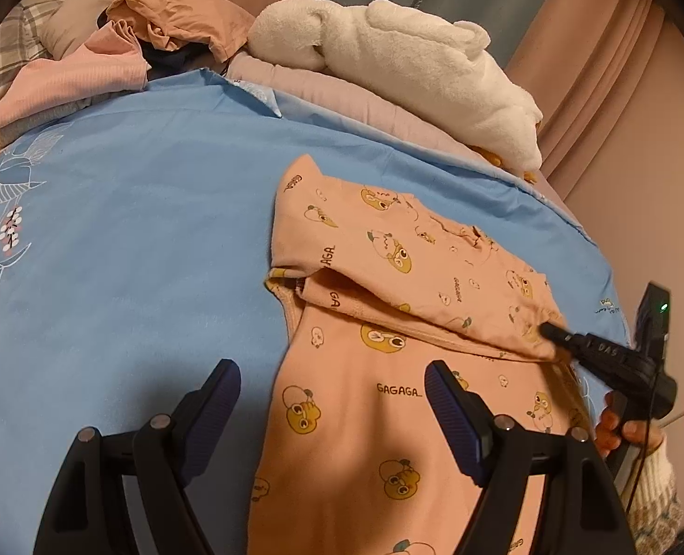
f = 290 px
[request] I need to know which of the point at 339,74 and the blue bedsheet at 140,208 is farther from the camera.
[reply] The point at 339,74.
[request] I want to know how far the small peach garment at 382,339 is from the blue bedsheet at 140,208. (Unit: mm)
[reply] 198 millimetres.
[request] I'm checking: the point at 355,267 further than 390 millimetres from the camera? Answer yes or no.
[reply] No.
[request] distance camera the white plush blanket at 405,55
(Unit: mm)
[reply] 319 millimetres.
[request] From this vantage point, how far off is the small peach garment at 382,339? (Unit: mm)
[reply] 174 millimetres.
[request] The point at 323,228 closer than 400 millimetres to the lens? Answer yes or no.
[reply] Yes.
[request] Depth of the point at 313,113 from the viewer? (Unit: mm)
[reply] 338 millimetres.
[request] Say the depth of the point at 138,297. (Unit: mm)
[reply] 133 millimetres.
